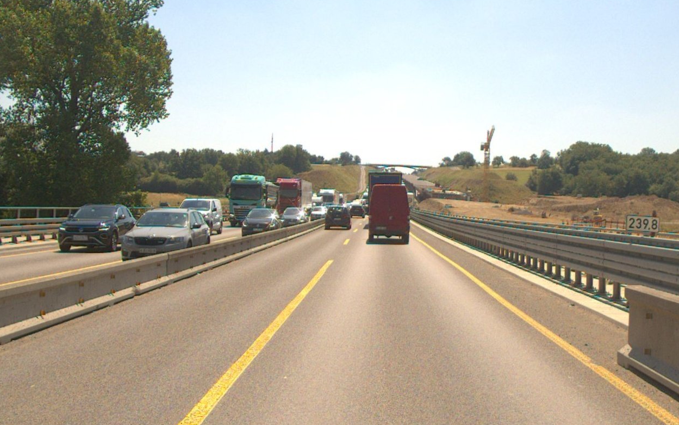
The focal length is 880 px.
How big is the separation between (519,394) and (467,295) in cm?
875

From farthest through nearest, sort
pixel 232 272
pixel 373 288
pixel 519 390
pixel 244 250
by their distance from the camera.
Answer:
pixel 244 250
pixel 232 272
pixel 373 288
pixel 519 390

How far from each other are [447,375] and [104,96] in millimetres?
69975

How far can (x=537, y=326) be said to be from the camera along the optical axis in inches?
467

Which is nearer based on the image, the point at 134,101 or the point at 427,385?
the point at 427,385

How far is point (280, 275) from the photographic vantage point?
20351 mm

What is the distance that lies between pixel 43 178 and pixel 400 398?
73720 millimetres

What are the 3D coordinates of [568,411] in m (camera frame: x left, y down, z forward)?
(-1.81, 1.49, 6.86)

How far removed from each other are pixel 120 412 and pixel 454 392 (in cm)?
274

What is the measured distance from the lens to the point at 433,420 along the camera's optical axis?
21.4 feet

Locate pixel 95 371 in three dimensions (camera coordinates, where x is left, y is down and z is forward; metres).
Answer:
(2.30, 1.43, 8.41)

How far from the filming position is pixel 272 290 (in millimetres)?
16744

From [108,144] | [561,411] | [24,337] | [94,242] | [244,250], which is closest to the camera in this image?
[561,411]

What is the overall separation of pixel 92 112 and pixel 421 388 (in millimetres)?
76637

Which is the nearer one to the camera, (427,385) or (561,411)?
(561,411)

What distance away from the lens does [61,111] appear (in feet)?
240

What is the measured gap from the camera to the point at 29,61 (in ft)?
233

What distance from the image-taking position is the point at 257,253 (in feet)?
97.0

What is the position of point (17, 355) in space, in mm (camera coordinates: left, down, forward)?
(3340, 1407, 9283)

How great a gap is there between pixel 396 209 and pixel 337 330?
29358mm

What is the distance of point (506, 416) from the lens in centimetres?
661

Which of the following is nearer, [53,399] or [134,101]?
[53,399]

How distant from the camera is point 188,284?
1781 centimetres
